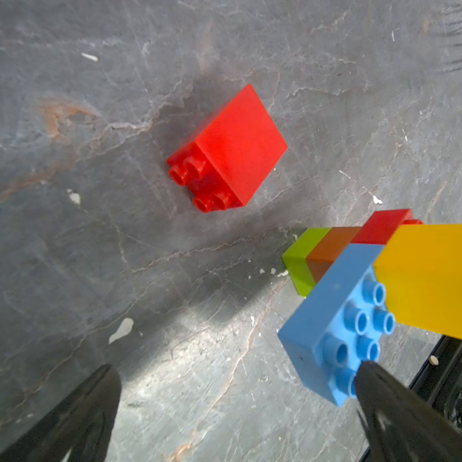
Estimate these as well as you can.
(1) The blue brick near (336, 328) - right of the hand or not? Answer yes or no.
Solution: Yes.
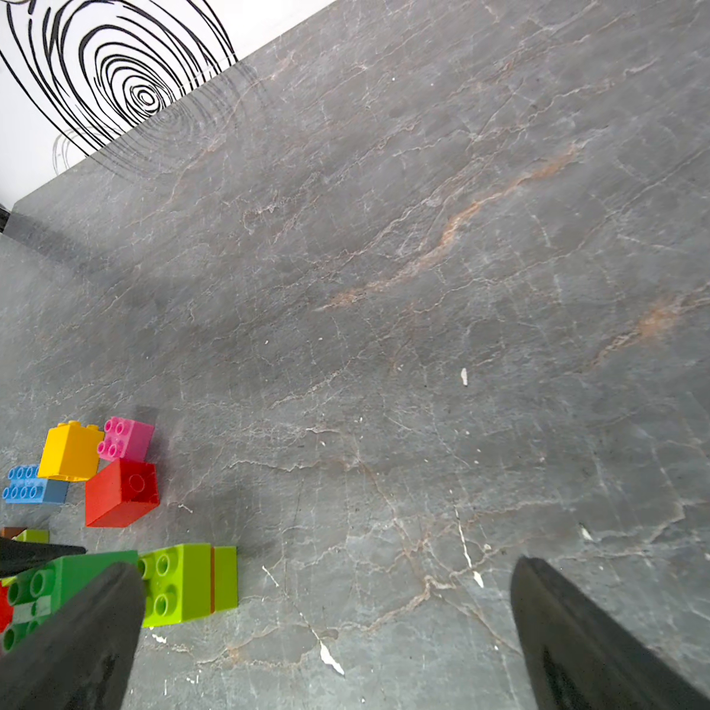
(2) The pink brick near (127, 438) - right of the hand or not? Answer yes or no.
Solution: No.
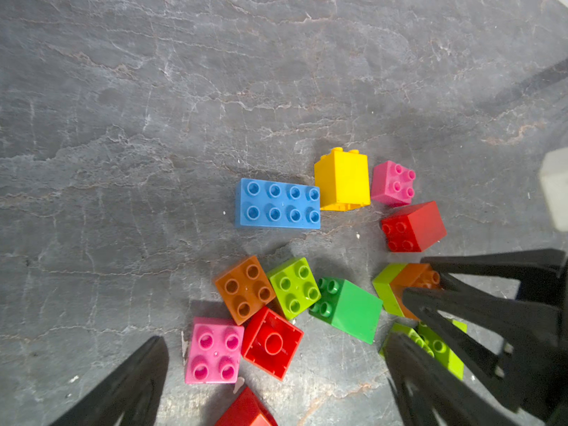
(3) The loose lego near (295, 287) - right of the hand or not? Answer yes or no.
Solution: Yes.
